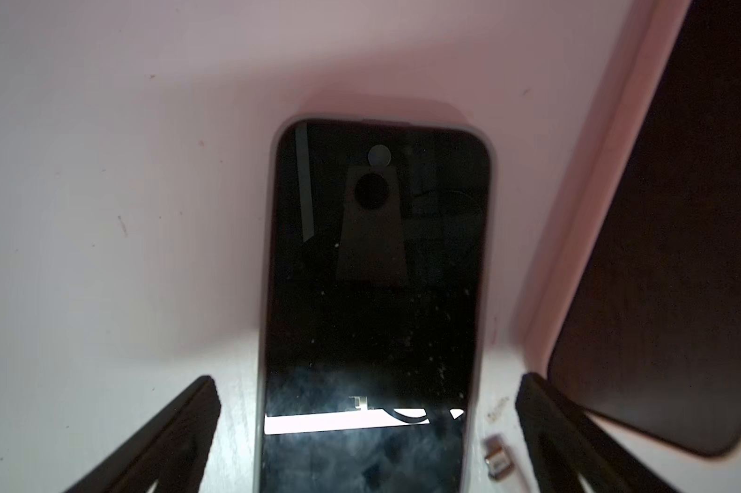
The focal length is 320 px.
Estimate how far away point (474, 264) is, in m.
0.110
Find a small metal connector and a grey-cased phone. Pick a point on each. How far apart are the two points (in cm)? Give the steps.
Small metal connector: pixel (497, 464), depth ≈ 12.0 cm
Grey-cased phone: pixel (377, 279), depth ≈ 10.9 cm
Offset across the image ≈ 8.2 cm
Depth offset = 12.0 - 10.9 = 1.1 cm
Distance = √(offset across the image² + depth offset²) = √(8.2² + 1.1²) = 8.3 cm
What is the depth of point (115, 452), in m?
0.067
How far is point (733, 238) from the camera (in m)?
0.103
